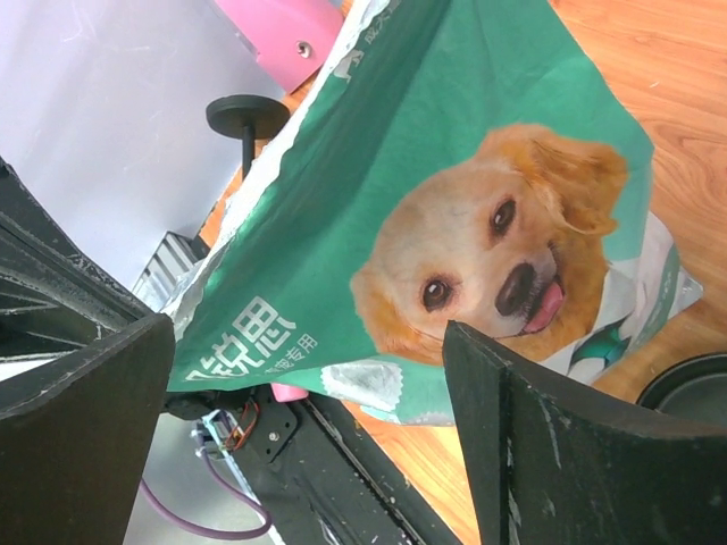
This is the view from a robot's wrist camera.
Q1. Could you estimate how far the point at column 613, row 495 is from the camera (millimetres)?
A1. 63 mm

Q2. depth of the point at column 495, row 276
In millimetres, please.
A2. 180 mm

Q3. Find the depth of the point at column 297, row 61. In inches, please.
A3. 25.3 in

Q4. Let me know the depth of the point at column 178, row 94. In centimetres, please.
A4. 65.5 cm

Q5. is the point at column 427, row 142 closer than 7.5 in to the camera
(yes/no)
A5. yes

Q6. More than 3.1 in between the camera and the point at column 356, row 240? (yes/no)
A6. yes

